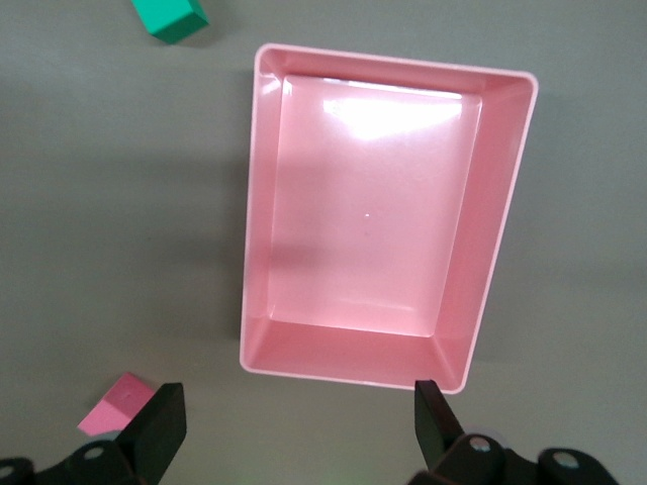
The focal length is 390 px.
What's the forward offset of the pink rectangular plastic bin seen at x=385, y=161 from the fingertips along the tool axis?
29.5 cm
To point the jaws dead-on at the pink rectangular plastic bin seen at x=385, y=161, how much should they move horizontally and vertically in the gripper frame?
right: 8.1 cm and up: 12.0 cm
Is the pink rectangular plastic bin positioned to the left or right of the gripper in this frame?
right
